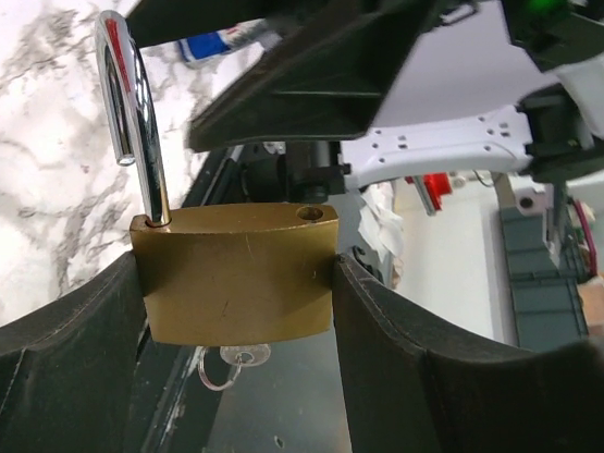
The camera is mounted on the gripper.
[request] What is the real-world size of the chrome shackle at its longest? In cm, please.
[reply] 6.2cm end to end.
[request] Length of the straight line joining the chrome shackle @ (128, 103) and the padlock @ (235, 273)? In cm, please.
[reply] Approximately 6.0cm.
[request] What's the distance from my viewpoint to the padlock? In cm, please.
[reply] About 13.5cm from the camera.
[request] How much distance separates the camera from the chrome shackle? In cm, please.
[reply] 11.7cm or so.
